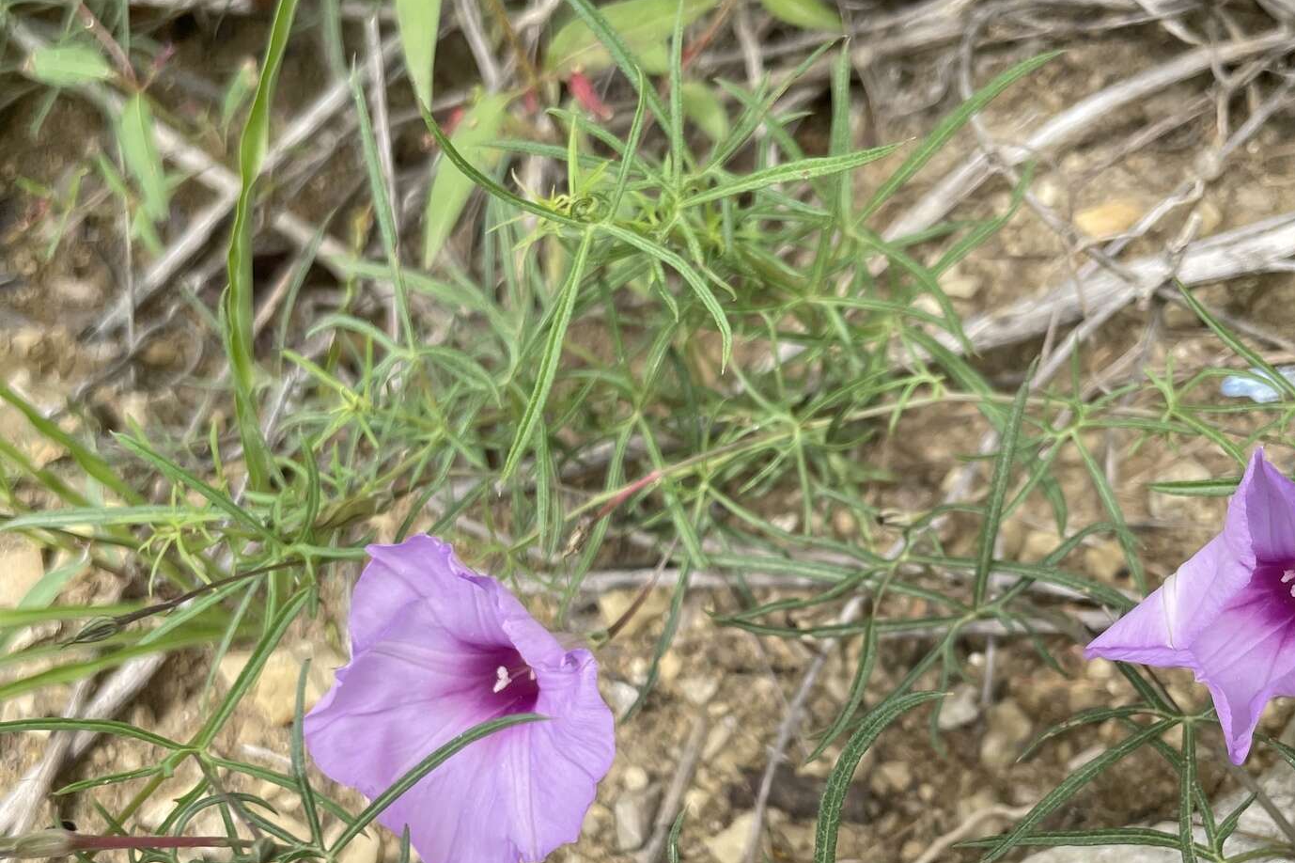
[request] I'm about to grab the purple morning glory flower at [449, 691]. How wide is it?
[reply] 0.054 m
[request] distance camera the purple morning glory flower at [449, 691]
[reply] 0.414 m
